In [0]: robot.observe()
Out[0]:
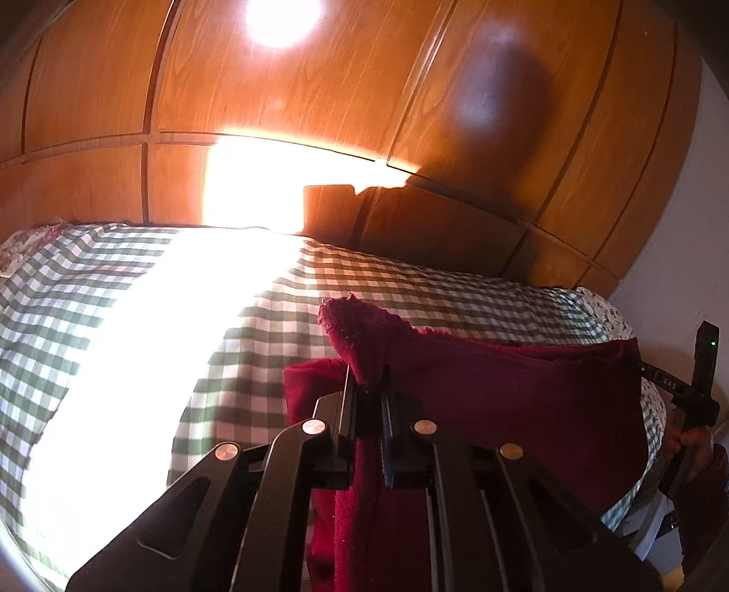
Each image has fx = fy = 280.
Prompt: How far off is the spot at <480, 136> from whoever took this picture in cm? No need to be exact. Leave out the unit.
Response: 36

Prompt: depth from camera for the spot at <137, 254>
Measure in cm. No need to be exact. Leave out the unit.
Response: 29

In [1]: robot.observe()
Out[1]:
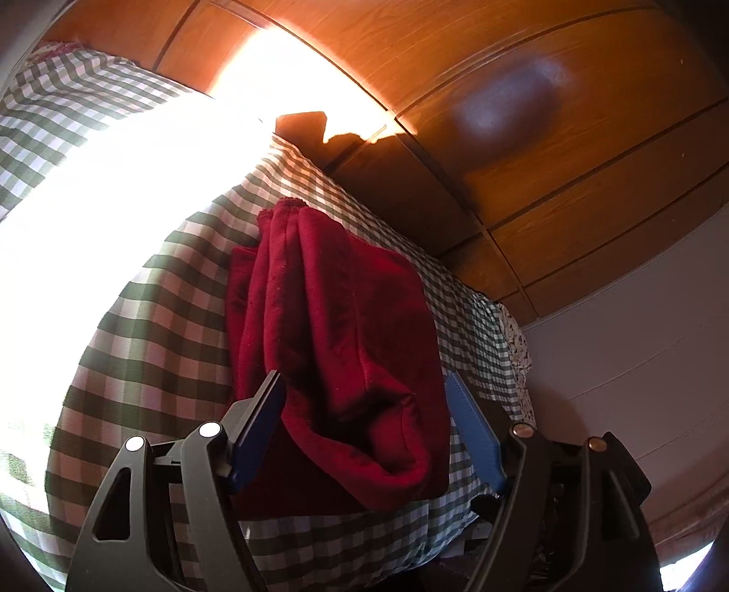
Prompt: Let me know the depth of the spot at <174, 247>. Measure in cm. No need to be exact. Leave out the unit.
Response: 19

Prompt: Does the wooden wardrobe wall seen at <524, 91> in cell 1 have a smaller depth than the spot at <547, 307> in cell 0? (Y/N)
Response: Y.

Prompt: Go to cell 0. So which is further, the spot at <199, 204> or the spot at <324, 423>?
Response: spot at <199, 204>

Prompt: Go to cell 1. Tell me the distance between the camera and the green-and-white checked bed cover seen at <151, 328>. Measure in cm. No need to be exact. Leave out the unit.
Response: 15

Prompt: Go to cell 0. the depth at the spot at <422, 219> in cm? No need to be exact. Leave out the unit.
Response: 46

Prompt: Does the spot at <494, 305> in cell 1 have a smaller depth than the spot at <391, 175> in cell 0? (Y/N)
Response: N.

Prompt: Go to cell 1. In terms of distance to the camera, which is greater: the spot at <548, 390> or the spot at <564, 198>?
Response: spot at <548, 390>

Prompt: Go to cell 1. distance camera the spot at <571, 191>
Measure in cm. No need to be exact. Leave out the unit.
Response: 51

